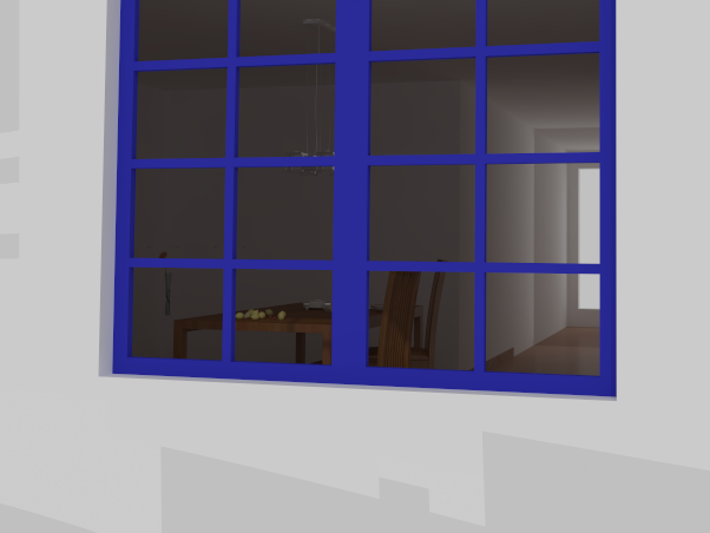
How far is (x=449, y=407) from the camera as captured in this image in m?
3.18

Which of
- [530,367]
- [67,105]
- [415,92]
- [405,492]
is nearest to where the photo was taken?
[405,492]

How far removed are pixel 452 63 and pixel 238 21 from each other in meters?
4.34

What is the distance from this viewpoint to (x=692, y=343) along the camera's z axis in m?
2.94

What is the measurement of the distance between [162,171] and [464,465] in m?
6.63

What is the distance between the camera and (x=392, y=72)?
8112 mm

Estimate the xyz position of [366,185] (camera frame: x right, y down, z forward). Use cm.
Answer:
(4, -26, 334)

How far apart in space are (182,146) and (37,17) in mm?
5665

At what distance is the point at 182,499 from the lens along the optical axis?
3.48m

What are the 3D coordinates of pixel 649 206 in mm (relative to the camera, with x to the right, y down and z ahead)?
(850, -171, 2974)

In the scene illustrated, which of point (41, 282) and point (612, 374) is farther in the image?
point (41, 282)

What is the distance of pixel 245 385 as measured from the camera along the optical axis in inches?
134

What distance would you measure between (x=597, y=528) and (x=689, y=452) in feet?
1.14

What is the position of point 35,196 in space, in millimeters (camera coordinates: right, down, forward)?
(-1088, -243, 3642)

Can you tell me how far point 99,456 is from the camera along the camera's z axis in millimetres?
3574

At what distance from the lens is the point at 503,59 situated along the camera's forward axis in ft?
24.4

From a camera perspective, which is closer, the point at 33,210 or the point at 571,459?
the point at 571,459

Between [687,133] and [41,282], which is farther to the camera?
[41,282]

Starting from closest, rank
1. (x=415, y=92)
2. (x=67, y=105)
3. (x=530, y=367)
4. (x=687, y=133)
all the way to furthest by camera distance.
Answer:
(x=687, y=133) < (x=67, y=105) < (x=415, y=92) < (x=530, y=367)

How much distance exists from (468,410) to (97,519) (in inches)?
52.0

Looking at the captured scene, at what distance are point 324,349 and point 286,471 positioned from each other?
6.93ft

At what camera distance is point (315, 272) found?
29.2ft

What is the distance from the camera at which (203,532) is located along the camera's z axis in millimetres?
3453
